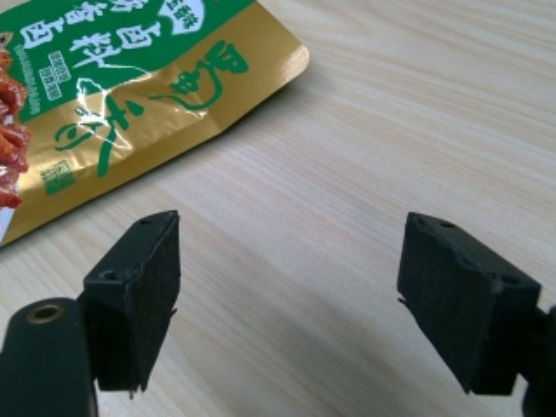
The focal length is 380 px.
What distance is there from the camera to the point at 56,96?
18.3 centimetres

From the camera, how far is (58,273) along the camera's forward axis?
0.148 m

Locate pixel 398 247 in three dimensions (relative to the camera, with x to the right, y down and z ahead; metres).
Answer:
(0.044, 0.014, 0.143)

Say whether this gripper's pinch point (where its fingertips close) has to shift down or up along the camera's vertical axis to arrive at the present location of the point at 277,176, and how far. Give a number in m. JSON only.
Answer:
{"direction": "up", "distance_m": 0.020}

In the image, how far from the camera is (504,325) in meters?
0.068

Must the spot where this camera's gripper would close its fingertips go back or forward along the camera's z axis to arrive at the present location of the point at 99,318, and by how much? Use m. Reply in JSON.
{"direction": "back", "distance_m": 0.048}

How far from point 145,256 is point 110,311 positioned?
0.013 m

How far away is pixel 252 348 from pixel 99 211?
0.089 meters

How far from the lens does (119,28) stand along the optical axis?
20.7 centimetres

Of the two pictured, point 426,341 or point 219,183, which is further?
point 219,183

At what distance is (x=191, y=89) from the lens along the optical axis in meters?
0.184

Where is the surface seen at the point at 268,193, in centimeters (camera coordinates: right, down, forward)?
(-0.4, -0.6, 15.8)

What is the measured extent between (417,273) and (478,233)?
0.066m

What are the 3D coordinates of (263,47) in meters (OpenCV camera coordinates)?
(-0.007, -0.078, 0.183)

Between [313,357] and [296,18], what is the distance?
17.4cm

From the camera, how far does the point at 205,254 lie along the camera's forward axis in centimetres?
14.7

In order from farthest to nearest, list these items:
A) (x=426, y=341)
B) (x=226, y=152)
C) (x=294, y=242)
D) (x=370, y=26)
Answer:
(x=370, y=26) > (x=226, y=152) > (x=294, y=242) > (x=426, y=341)

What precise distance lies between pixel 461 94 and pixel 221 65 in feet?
0.369

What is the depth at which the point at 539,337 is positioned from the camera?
0.215 ft

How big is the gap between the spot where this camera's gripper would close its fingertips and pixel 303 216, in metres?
0.040

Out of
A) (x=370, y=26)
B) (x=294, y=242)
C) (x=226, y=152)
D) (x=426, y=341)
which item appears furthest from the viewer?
(x=370, y=26)

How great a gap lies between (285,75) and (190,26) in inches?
2.76

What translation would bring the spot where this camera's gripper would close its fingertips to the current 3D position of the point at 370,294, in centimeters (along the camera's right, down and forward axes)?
(3.1, 2.4, 2.2)

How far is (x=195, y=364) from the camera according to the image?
0.421 feet

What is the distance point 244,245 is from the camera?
5.81 inches

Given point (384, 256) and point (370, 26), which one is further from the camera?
point (370, 26)

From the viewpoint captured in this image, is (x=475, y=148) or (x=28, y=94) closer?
(x=475, y=148)
